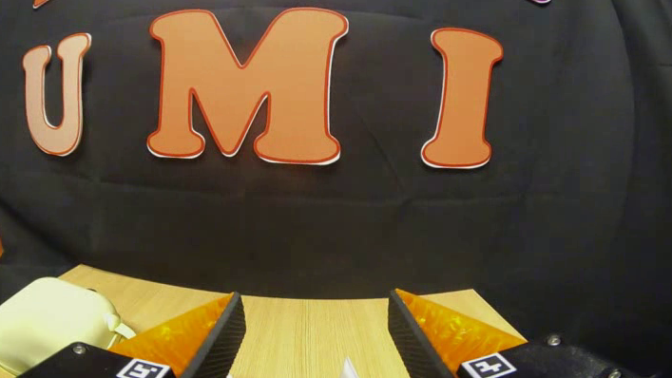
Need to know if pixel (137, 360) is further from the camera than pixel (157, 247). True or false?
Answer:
False
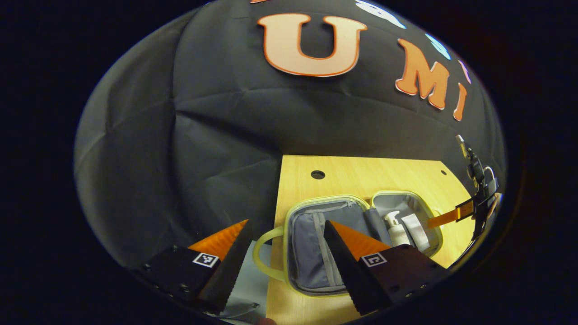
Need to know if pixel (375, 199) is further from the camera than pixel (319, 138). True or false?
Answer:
False
